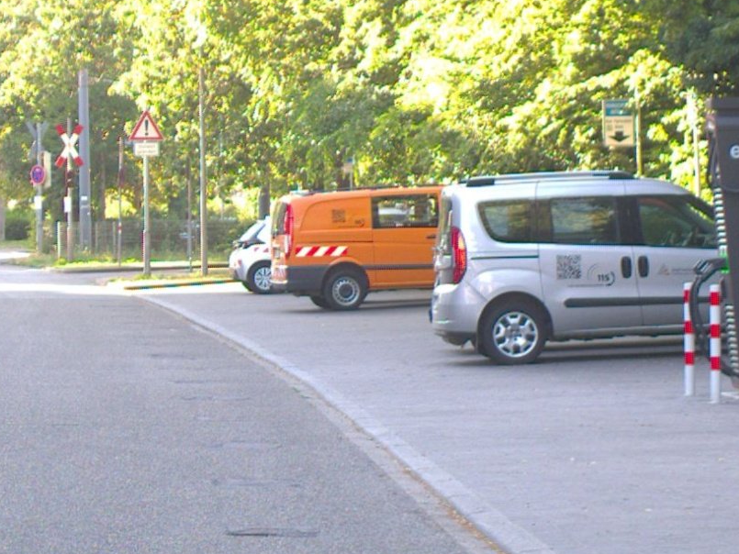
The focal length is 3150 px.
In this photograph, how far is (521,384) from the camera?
28772mm

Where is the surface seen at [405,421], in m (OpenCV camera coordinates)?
(0.28, 1.13, 24.80)

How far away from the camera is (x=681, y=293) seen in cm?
3161

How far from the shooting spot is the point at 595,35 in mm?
45819

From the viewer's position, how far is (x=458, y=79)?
54.5 metres

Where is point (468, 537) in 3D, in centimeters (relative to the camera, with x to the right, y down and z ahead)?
(51, 132, 1620)

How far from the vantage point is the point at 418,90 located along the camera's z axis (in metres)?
59.5

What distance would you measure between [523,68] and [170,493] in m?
31.5

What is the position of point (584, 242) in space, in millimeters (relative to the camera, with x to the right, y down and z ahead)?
(2143, -343, 31645)

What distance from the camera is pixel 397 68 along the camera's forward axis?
56.2 metres

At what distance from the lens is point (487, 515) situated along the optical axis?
55.6ft

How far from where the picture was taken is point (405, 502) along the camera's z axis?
58.8ft

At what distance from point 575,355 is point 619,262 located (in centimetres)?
236

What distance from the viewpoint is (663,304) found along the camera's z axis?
3162 cm
